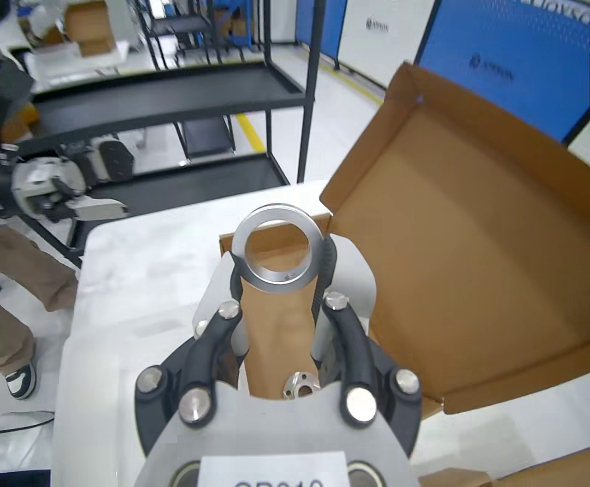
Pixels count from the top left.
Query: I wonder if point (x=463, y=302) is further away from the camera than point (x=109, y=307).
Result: no
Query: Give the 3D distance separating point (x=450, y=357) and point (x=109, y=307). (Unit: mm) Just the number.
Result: 474
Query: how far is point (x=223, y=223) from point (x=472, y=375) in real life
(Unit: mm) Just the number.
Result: 440
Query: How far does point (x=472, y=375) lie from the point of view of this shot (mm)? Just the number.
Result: 210
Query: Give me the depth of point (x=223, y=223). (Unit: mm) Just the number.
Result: 458
